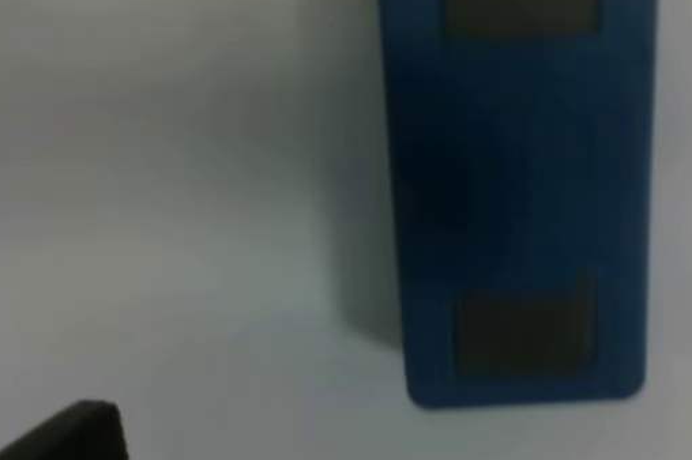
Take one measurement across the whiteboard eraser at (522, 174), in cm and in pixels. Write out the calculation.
Physical span ≈ 5.0 cm
Edge pixels: (391, 174), (650, 174)
Apparent span = 650 − 391 = 259 px
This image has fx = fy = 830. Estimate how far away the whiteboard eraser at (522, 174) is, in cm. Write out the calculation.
Depth = focal length × physical span / apparent span = 830 × 5.0 / 259 = 16.0 cm
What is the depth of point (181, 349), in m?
0.196
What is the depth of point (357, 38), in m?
0.171
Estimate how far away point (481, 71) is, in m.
0.153
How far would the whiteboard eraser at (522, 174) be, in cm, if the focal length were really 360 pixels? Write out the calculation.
Depth = focal length × physical span / apparent span = 360 × 5.0 / 259 = 6.9 cm
